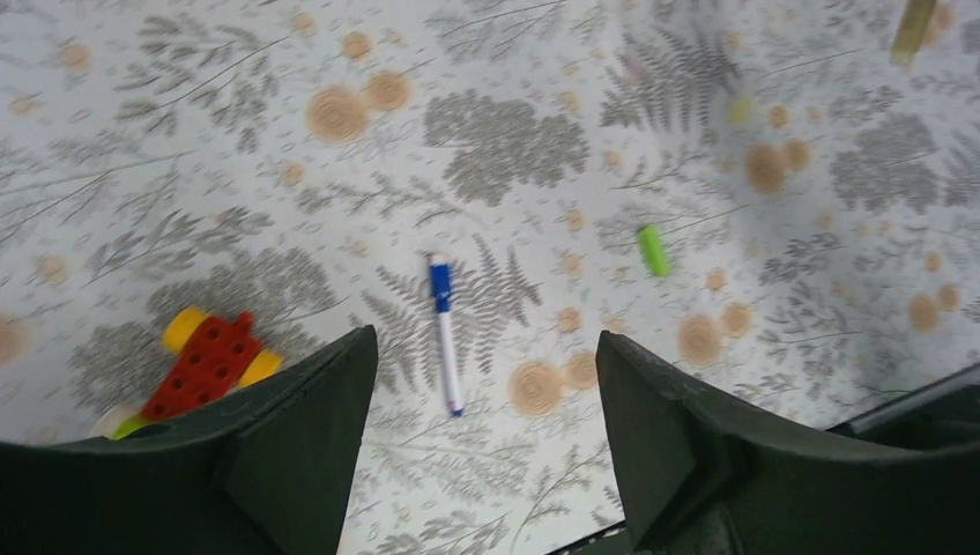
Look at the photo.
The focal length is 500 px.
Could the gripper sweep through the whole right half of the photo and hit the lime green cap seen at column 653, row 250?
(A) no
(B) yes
B
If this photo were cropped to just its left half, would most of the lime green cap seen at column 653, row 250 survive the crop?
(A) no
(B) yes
A
